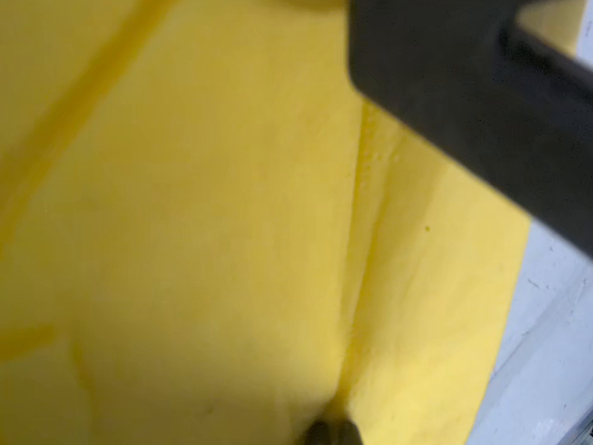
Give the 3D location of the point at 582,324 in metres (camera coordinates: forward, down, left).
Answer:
(0.179, 0.044, -0.133)

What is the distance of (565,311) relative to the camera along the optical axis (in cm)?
16.0

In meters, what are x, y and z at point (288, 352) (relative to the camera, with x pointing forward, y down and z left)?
(0.077, 0.022, 0.001)

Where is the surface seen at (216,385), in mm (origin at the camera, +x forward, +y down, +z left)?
(71, 25, 13)

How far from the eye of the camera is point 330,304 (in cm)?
7.7

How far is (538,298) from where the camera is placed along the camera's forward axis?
0.140 meters

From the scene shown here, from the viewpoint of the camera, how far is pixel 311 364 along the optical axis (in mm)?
81

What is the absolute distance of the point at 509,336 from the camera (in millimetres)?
139

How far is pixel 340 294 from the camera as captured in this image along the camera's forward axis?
0.254 ft

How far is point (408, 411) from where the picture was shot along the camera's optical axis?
10.4 cm

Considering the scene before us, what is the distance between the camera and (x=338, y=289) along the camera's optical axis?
77 mm

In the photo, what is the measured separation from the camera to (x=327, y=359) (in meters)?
0.083
